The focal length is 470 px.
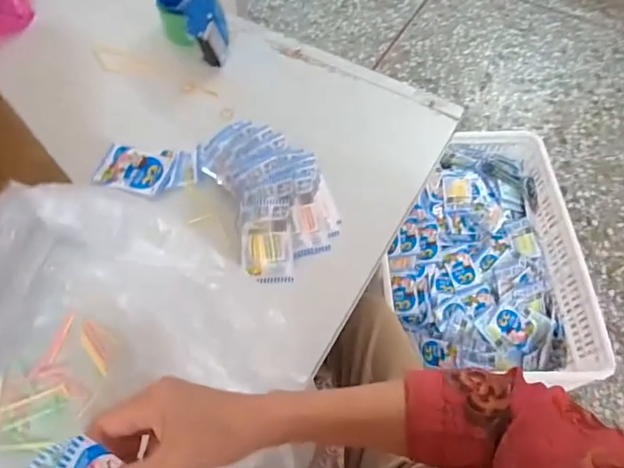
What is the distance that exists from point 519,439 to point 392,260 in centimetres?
73.5

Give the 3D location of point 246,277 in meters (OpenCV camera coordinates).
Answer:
(-0.071, 0.047, 0.509)

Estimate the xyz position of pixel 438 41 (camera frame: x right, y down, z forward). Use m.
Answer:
(0.475, -0.726, 1.778)

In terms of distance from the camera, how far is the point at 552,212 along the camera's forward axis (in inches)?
42.83

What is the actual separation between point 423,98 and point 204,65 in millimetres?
355

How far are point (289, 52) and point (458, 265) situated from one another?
23.32 inches

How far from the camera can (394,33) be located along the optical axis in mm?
1802

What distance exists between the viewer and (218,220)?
628 mm

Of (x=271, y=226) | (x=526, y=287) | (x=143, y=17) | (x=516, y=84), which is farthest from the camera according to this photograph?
(x=516, y=84)

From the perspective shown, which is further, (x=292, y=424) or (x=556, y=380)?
(x=556, y=380)

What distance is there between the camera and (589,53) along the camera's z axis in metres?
1.779

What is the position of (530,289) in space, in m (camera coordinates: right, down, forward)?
(0.484, 0.123, 1.046)

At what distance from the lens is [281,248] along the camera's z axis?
58.3 centimetres

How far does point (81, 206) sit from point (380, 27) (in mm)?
1628

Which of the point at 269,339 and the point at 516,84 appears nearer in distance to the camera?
the point at 269,339

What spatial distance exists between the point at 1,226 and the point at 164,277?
150 mm

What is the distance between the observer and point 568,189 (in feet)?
4.783

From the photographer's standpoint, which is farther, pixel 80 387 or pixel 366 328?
pixel 366 328

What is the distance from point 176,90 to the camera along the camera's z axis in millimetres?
743

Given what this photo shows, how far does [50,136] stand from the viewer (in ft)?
2.747

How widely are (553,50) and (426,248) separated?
1.232 m

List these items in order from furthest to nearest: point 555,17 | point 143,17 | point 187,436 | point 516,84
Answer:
point 555,17 → point 516,84 → point 143,17 → point 187,436

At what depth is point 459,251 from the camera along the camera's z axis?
107.2 cm
